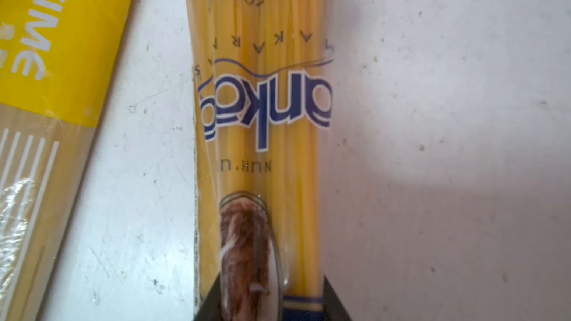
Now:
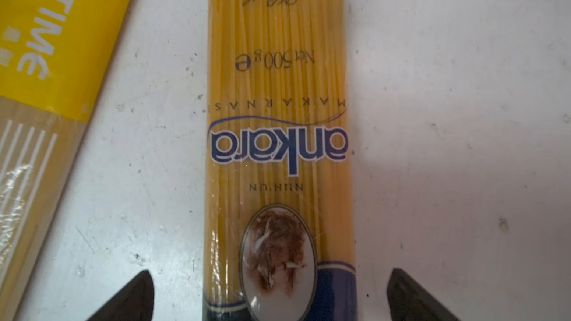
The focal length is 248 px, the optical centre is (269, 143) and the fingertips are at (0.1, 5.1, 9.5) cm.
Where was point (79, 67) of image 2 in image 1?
[79, 63]
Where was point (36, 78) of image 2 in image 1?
[32, 79]
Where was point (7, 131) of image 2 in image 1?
[4, 141]
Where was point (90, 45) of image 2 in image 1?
[89, 36]
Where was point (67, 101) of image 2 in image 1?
[68, 103]
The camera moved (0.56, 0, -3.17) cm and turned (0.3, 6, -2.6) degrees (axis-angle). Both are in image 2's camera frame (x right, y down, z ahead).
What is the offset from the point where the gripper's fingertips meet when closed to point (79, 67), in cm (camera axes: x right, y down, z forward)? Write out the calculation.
Match in image 1: (79, 63)
Lens distortion: small
Corrected for the turn = (79, 63) rotated by (-0.3, -6, 2.6) degrees = (39, 47)
Disparity in x = 39 - 79 = -40 px
Pixels from centre = 39 - 269 = -230 px
Depth = (focal length · move right - pixels from centre · move ahead) / disparity = (248 · 0.56 - (-230) · (-3.17)) / (-40) = (138.88 - 729.1) / (-40) = -590.22 / (-40) = 14.8 cm
Right of the camera ≈ -11.3 cm
Down from the camera ≈ -4.2 cm
From the fingertips = (right, down, depth) - fingertips = (-11.3, -4.2, 14.8) - (0.1, 5.1, 9.5) = (-11.4, -9.3, 5.3) cm
Between the fingers? no
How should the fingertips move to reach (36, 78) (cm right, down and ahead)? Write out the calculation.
Match in image 1: (32, 79)
Lens distortion: small
Corrected for the turn = (32, 79) rotated by (-0.3, -6, 2.6) degrees = (-19, 60)
Disparity in x = -19 - 36 = -55 px
Pixels from centre = -19 - 269 = -288 px
Depth = (focal length · move right - pixels from centre · move ahead) / disparity = (248 · 0.56 - (-288) · (-3.17)) / (-55) = (138.88 - 912.96) / (-55) = -774.08 / (-55) = 14.1 cm
Right of the camera ≈ -13.3 cm
Down from the camera ≈ -3.4 cm
From the fingertips = (right, down, depth) - fingertips = (-13.3, -3.4, 14.1) - (0.1, 5.1, 9.5) = (-13.4, -8.5, 4.6) cm
Between the fingers? no
